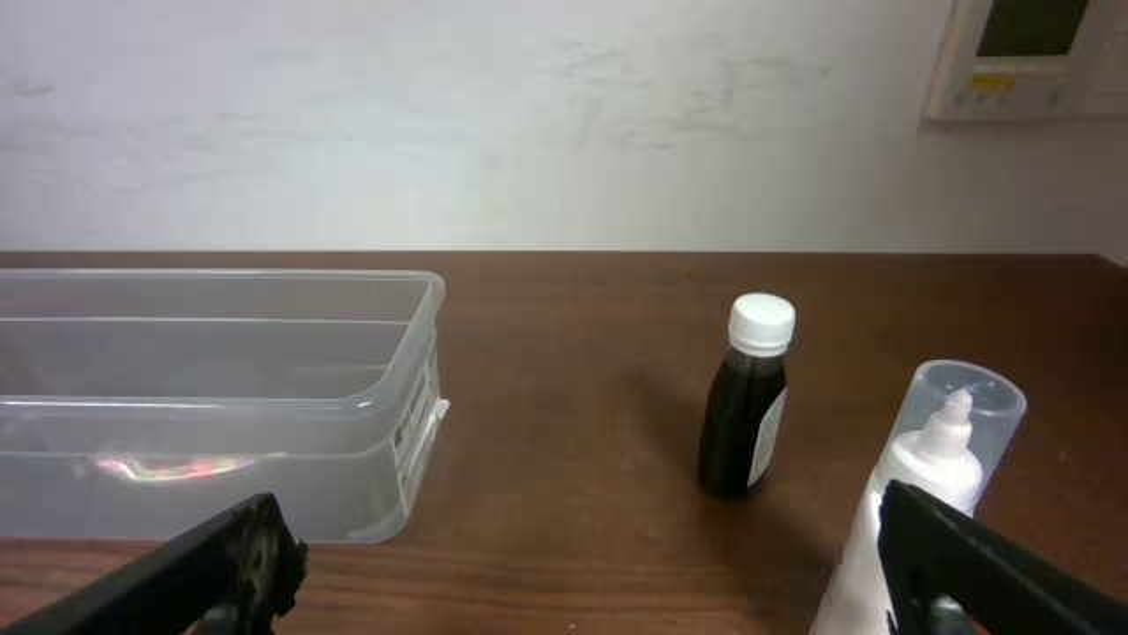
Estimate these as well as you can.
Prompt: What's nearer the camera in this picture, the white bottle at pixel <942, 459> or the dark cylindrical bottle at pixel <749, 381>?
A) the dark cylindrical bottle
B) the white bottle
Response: B

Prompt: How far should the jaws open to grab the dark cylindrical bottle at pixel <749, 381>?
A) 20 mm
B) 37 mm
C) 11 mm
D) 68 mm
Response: B

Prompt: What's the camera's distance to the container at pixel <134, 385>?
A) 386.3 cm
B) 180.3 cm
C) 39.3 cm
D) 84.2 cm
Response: C

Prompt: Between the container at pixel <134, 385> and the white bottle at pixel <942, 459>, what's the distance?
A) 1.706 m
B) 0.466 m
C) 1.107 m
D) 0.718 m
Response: B

